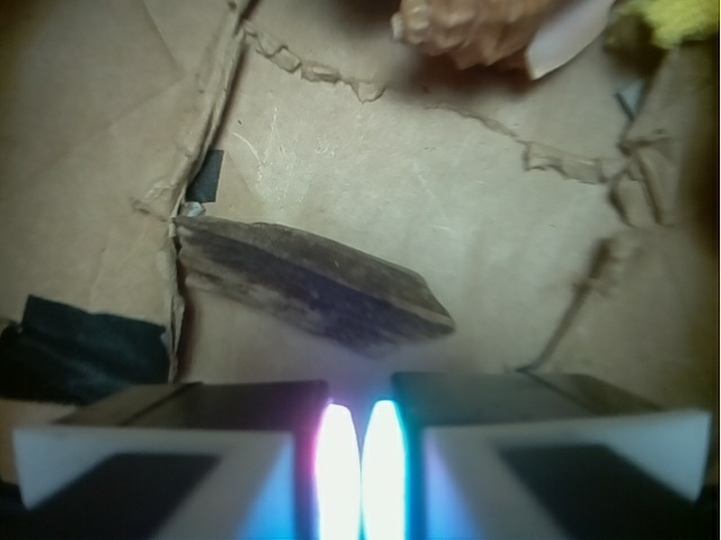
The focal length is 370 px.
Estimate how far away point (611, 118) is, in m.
0.090
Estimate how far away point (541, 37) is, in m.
0.078
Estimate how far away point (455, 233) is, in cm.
9.7
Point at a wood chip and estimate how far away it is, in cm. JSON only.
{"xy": [310, 282], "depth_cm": 9.3}
